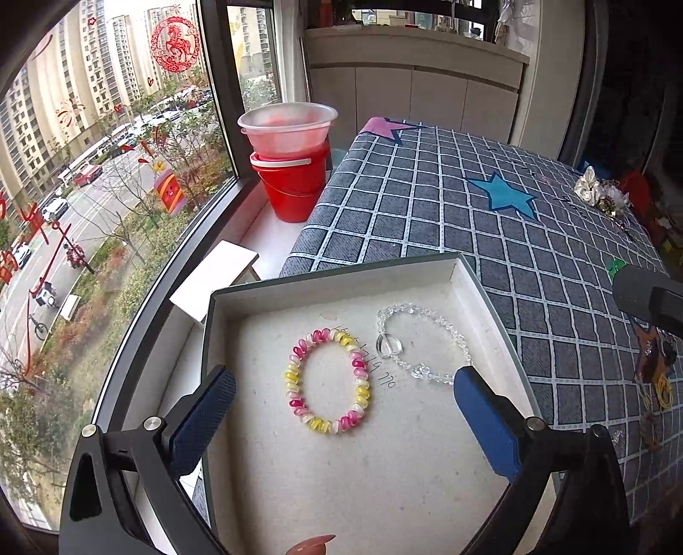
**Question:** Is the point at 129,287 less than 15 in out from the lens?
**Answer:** No.

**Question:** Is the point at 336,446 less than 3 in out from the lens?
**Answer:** No.

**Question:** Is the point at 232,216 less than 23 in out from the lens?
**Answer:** No.

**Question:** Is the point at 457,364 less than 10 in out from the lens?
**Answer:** Yes.

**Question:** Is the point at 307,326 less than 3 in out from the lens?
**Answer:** No.

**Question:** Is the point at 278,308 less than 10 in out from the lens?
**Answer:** Yes.

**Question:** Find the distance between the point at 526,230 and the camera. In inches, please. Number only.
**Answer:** 10.8

